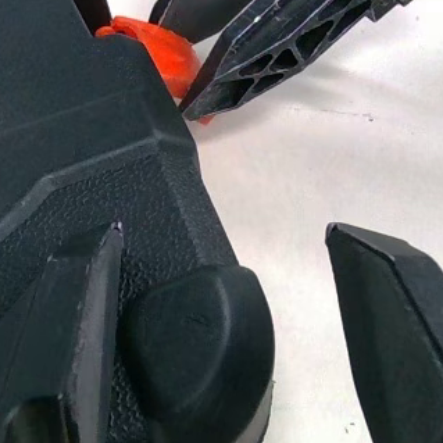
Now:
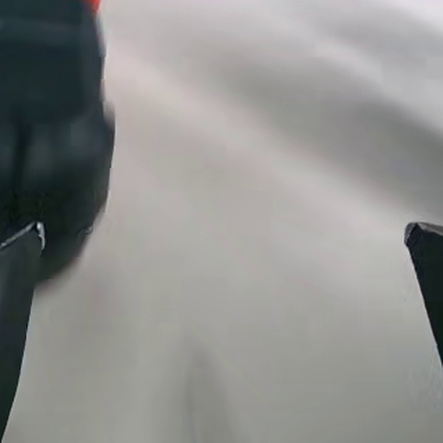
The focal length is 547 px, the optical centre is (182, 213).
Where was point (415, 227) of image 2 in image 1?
on the gripper
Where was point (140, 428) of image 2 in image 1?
out of view
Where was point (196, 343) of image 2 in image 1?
out of view
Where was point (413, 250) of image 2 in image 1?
on the gripper
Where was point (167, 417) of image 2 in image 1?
out of view
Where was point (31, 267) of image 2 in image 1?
on the gripper
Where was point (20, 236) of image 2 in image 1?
on the gripper
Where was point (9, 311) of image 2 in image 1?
on the gripper
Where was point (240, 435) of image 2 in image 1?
out of view
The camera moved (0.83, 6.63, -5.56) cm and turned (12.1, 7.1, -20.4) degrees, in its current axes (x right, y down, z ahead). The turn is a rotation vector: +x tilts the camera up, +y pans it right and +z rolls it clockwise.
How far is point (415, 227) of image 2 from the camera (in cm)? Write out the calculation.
In image 1: it moves with the camera, so can't triangulate
Depth ~ 10.4 cm
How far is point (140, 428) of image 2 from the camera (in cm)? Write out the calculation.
In image 1: out of view, so can't triangulate
Depth ~ 14.3 cm
